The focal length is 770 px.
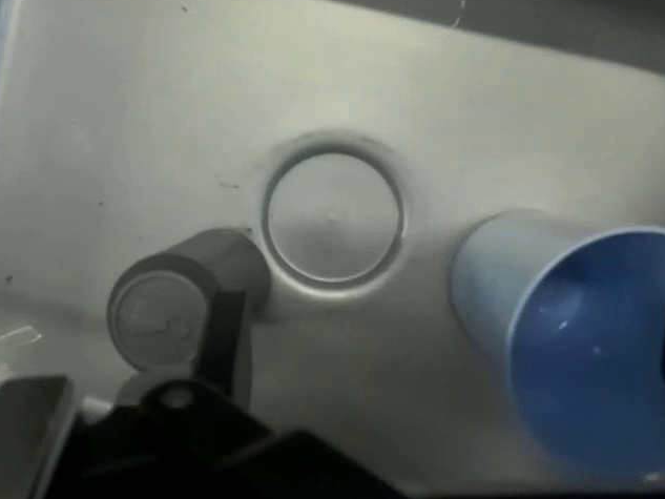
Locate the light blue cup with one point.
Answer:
[583, 344]

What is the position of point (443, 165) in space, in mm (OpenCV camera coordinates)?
(31, -24, 215)

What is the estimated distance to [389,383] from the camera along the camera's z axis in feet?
0.735

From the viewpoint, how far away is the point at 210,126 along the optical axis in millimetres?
218

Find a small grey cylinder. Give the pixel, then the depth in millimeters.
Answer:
(174, 308), 165 millimeters

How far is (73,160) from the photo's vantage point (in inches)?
8.67

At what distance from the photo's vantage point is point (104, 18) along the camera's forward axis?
215 mm

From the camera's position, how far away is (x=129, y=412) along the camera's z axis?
0.117 metres

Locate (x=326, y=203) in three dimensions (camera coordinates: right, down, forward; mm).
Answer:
(-2, -13, 219)

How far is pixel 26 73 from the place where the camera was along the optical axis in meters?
0.217

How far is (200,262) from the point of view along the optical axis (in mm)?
176

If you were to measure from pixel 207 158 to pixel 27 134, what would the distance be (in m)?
0.052

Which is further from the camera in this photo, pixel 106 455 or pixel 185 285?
pixel 185 285

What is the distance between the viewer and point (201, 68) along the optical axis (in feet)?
0.708

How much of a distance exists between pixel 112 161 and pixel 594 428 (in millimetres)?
145

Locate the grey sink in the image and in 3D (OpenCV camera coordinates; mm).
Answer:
[132, 113], at (-57, -39, 218)

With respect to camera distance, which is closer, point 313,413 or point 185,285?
point 185,285

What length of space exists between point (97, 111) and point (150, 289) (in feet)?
0.252

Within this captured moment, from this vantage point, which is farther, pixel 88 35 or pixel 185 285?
pixel 88 35
